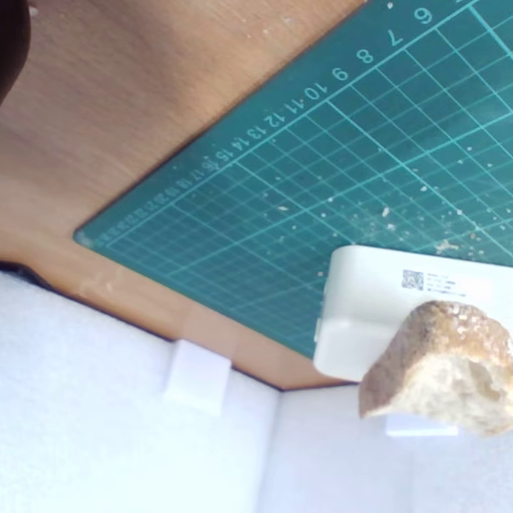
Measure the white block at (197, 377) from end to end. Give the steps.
Real span ≈ 6.7 cm
Edges: (191, 406), (204, 348)
Span in the image = √((204 − 191)² + (406 − 348)²) = 59 px
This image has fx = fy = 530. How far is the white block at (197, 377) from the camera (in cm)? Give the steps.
Depth = focal length × real span / span in the image = 530 × 6.7 / 59 = 60.2 cm
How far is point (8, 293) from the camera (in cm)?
52.0
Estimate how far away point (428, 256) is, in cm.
34.6
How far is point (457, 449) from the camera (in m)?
0.498
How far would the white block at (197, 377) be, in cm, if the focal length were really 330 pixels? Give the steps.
Depth = focal length × real span / span in the image = 330 × 6.7 / 59 = 37.5 cm
